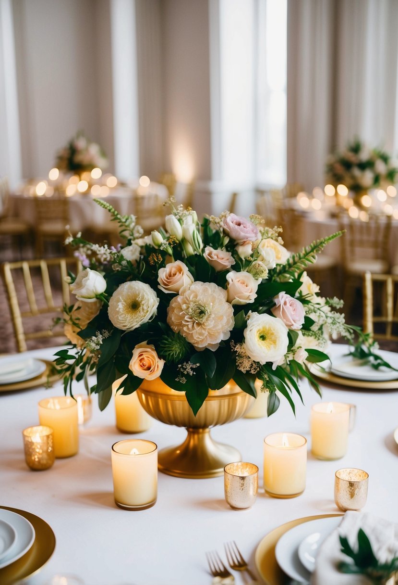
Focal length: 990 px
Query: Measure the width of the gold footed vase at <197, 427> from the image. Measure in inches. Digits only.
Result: 7.6
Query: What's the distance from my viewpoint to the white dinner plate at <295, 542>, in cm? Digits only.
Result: 148.8
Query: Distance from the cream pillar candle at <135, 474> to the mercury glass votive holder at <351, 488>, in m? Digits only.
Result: 0.352
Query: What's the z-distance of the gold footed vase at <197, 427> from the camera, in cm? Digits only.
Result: 175.5
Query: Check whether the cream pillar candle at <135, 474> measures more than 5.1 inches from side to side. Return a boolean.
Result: false
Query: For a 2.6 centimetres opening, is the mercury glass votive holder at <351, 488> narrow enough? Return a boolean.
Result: false
